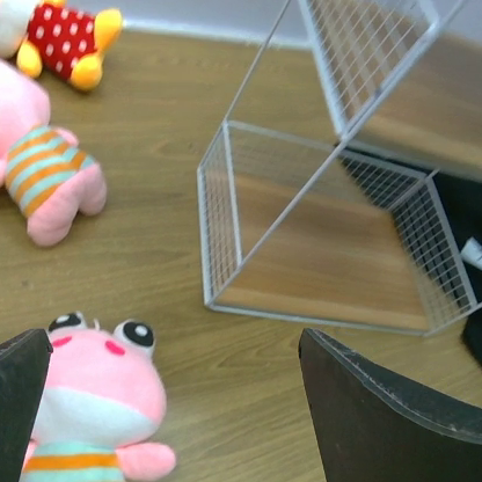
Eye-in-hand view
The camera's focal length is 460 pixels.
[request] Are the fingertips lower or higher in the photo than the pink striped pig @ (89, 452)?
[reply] higher
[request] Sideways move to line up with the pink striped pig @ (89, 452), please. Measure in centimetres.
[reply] left 6.2
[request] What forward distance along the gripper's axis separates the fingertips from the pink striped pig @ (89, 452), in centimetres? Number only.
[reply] 2.8
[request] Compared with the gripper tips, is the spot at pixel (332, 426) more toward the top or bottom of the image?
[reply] bottom
